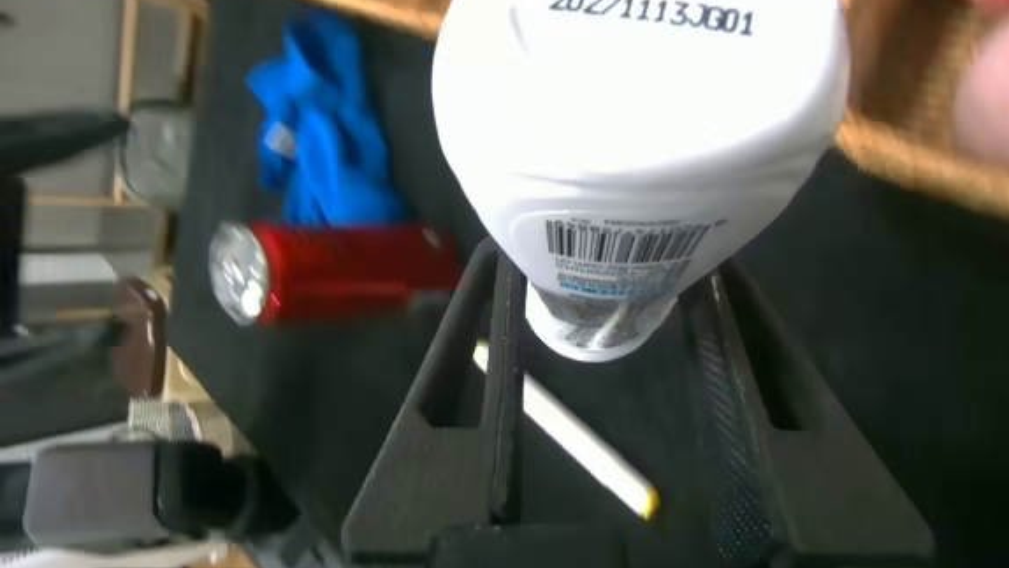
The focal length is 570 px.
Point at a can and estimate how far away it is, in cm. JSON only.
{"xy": [290, 271], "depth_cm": 29.9}
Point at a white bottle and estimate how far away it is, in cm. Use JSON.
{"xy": [642, 67], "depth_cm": 5.3}
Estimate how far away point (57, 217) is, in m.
2.06
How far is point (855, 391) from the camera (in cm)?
26.1
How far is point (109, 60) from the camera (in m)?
1.83
